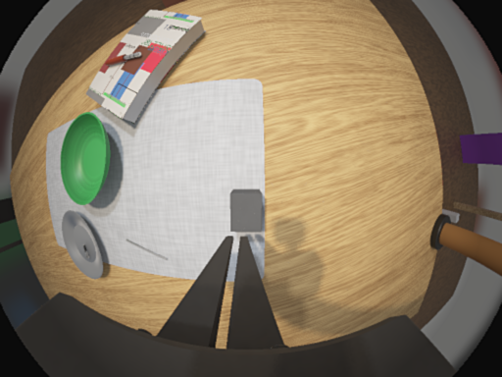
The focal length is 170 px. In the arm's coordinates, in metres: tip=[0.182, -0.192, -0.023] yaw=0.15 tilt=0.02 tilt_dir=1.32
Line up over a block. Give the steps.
Block: pixel (246, 210)
Spot straight below the gripper: (238, 224)
Error right in the image ≈ 0.007 m
Error up in the image ≈ 0.015 m
Image right, in the arm's axes = (cos(yaw), sin(yaw)) = (cos(0.15), sin(0.15)) = (0.989, 0.149)
Image up, in the arm's axes = (-sin(yaw), cos(yaw)) = (-0.149, 0.989)
Move = error right * image right + error up * image up = 0.007 * (0.989, 0.149) + 0.015 * (-0.149, 0.989) = (0.005, 0.016) m
Target = tip + move = (0.182, -0.192) + (0.005, 0.016) = (0.187, -0.176) m
Length of the move = sqrt(0.005^2 + 0.016^2) = 0.017 m
Lined up before moving (within 0.02 m)? 0.017 < 0.02, so yes
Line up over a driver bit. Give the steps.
Driver bit: pixel (146, 249)
Spot straight below the gripper: (238, 224)
Error right in the image ≈ -0.144 m
Error up in the image ≈ -0.059 m
Image right, in the arm's axes = (cos(yaw), sin(yaw)) = (cos(0.15), sin(0.15)) = (0.989, 0.149)
Image up, in the arm's axes = (-sin(yaw), cos(yaw)) = (-0.149, 0.989)
Move = error right * image right + error up * image up = -0.144 * (0.989, 0.149) + (-0.059) * (-0.149, 0.989) = (-0.134, -0.080) m
Target = tip + move = (0.182, -0.192) + (-0.134, -0.080) = (0.048, -0.272) m
Length of the move = sqrt((-0.134)^2 + (-0.080)^2) = 0.156 m
Lined up before moving (within 0.02 m)? 0.156 >= 0.02, so no
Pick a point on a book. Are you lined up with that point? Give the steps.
Book: pixel (145, 69)
Spot straight below the gripper: (238, 224)
Error right in the image ≈ -0.125 m
Error up in the image ≈ 0.194 m
Image right, in the arm's axes = (cos(yaw), sin(yaw)) = (cos(0.15), sin(0.15)) = (0.989, 0.149)
Image up, in the arm's axes = (-sin(yaw), cos(yaw)) = (-0.149, 0.989)
Move = error right * image right + error up * image up = -0.125 * (0.989, 0.149) + 0.194 * (-0.149, 0.989) = (-0.153, 0.173) m
Target = tip + move = (0.182, -0.192) + (-0.153, 0.173) = (0.029, -0.019) m
Length of the move = sqrt((-0.153)^2 + 0.173^2) = 0.231 m
Lined up (within 0.02 m)? 0.231 >= 0.02, so no
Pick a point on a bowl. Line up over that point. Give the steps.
Bowl: pixel (84, 158)
Spot straight below the gripper: (238, 224)
Error right in the image ≈ -0.273 m
Error up in the image ≈ 0.086 m
Image right, in the arm's axes = (cos(yaw), sin(yaw)) = (cos(0.15), sin(0.15)) = (0.989, 0.149)
Image up, in the arm's axes = (-sin(yaw), cos(yaw)) = (-0.149, 0.989)
Move = error right * image right + error up * image up = -0.273 * (0.989, 0.149) + 0.086 * (-0.149, 0.989) = (-0.283, 0.044) m
Target = tip + move = (0.182, -0.192) + (-0.283, 0.044) = (-0.101, -0.148) m
Length of the move = sqrt((-0.283)^2 + 0.044^2) = 0.286 m
Lined up before moving (within 0.02 m)? 0.286 >= 0.02, so no
